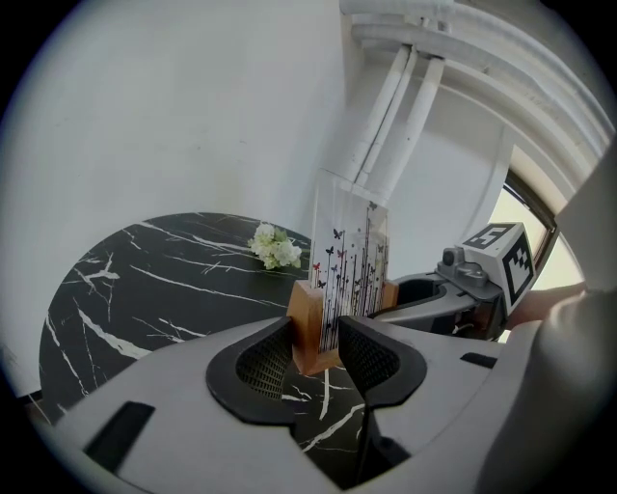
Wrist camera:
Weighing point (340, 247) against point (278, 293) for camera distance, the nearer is point (340, 247).
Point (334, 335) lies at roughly 0.108 m from the camera.
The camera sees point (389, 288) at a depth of 0.134 m.
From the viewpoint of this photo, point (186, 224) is 0.370 m away.
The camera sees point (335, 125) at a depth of 0.787 m.
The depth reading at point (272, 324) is 0.094 m.
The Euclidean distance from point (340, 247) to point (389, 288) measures 0.074 m.
